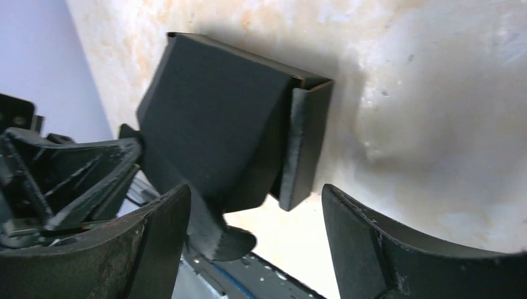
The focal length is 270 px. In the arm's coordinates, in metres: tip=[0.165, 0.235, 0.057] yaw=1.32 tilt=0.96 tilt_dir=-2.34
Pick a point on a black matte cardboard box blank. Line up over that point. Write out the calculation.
Black matte cardboard box blank: pixel (233, 109)
Spot straight below the gripper: (256, 188)
Error right in the picture ≈ -0.025 m
Error up in the picture ≈ 0.038 m
Picture right, in the arm's axes = (cos(yaw), sin(yaw)) = (cos(1.32), sin(1.32)) = (0.248, 0.969)
Picture up, in the arm's axes = (-sin(yaw), cos(yaw)) = (-0.969, 0.248)
Move = error right × picture right + error up × picture up = -0.025 × (0.248, 0.969) + 0.038 × (-0.969, 0.248) = (-0.043, -0.015) m
Goal = tip + move = (0.165, 0.235) + (-0.043, -0.015) = (0.122, 0.220) m
Distance to move = √((-0.043)² + (-0.015)²) = 0.046 m
Lined up already (within 0.02 m)? 0.046 ≥ 0.02, so no
